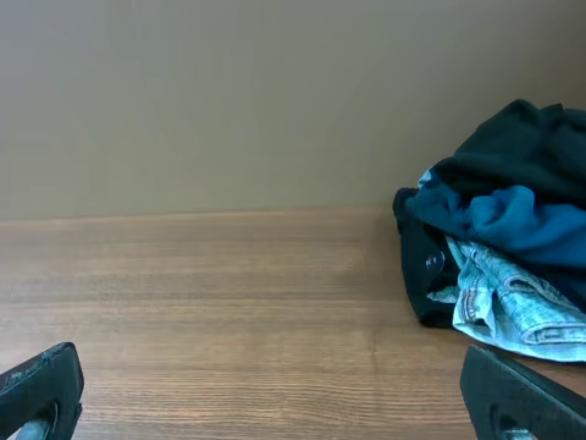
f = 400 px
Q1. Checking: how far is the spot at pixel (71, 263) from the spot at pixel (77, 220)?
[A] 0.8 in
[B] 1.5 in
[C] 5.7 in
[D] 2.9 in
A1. C

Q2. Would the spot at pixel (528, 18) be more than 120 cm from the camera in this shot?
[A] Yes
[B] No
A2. B

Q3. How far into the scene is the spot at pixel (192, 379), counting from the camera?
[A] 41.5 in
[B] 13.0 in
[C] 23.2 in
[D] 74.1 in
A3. B

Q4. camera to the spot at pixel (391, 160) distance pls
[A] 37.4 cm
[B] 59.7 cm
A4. B

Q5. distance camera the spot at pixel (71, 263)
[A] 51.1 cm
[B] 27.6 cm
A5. A

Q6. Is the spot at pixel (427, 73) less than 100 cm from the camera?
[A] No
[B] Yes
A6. B

